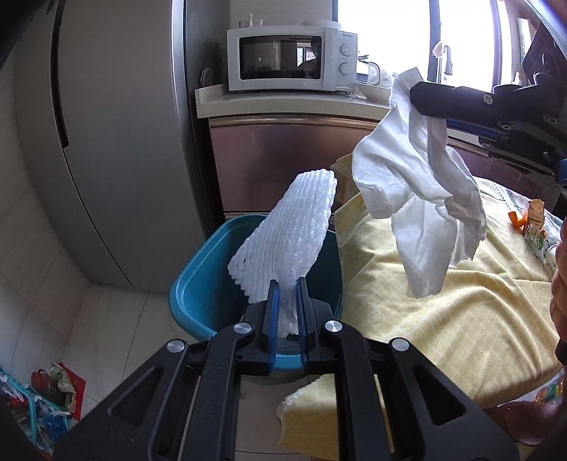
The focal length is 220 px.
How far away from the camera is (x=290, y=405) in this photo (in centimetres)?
11.8

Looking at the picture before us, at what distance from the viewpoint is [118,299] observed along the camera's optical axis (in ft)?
2.85

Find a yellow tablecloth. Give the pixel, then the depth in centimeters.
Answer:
[442, 301], 14.8 centimeters

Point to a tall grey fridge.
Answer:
[106,142]

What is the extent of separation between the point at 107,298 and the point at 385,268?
51.75 inches

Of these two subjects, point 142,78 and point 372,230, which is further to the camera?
point 142,78

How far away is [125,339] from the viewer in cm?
71.3

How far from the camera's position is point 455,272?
169mm

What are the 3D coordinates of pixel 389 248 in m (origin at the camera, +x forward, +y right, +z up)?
(0.198, 0.102, -0.019)

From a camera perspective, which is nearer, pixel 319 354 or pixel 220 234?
pixel 319 354

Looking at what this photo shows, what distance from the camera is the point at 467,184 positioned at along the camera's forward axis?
0.07 meters

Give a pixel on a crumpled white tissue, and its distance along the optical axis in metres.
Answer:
[421, 192], 0.097 metres

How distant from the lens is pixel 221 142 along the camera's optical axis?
563 mm

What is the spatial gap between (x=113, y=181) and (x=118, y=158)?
8.7 centimetres

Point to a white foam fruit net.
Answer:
[287, 245]

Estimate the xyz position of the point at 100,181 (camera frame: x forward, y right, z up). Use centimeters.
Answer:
(50.1, -59.7, 15.4)

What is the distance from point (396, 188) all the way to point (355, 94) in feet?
2.54

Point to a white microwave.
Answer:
(290, 59)

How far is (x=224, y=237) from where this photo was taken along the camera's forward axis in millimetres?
303

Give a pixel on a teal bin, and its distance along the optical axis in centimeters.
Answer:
[198,284], 25.7 centimeters

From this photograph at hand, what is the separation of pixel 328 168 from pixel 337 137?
0.328 feet

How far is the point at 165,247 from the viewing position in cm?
69.1

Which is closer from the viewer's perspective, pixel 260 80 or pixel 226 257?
pixel 226 257
